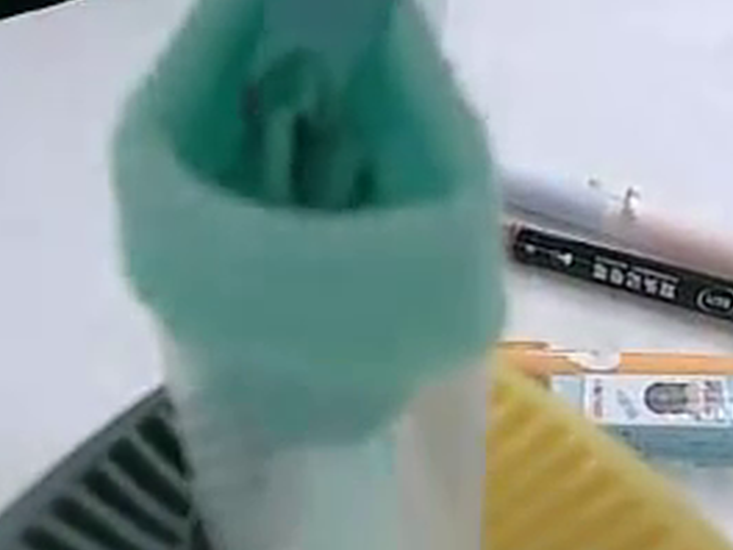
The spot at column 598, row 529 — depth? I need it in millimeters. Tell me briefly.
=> 109 mm or so.
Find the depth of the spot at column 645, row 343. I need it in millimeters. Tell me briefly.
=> Approximately 342 mm.
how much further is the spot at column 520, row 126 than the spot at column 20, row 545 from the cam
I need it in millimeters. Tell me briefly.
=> The spot at column 520, row 126 sits 311 mm further back.
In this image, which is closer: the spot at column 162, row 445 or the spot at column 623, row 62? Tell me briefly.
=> Looks like the spot at column 162, row 445.
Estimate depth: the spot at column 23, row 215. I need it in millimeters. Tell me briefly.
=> The camera is 410 mm from the spot at column 23, row 215.
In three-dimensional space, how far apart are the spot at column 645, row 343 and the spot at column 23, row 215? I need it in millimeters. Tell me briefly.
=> Roughly 202 mm.
